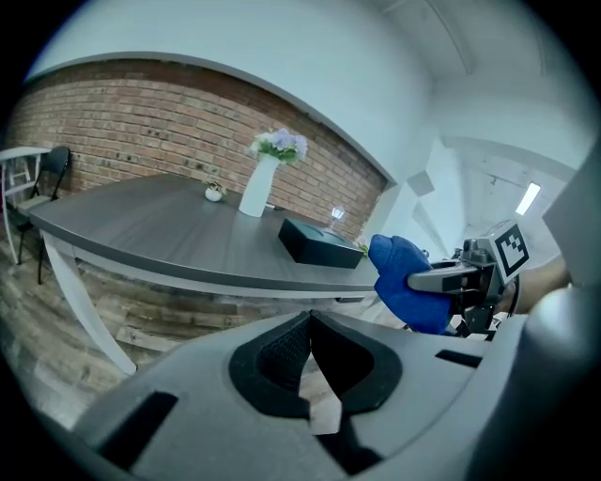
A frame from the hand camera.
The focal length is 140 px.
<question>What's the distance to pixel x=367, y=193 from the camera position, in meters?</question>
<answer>The z-distance from the camera to pixel x=367, y=193 is 1.259 m.</answer>
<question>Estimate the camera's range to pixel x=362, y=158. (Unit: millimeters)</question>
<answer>In this image, the depth of pixel x=362, y=158 is roughly 1068 mm.</answer>
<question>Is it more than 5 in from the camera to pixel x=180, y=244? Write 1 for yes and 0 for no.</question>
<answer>1</answer>
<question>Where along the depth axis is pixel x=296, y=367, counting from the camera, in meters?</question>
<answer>Along the camera's viewing axis, pixel x=296, y=367 is 0.080 m out.</answer>
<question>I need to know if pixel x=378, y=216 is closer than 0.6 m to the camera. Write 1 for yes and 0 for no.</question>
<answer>0</answer>
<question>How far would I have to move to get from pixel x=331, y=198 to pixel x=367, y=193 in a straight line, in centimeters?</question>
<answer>The distance of pixel x=331, y=198 from pixel x=367, y=193 is about 41.2 cm.</answer>
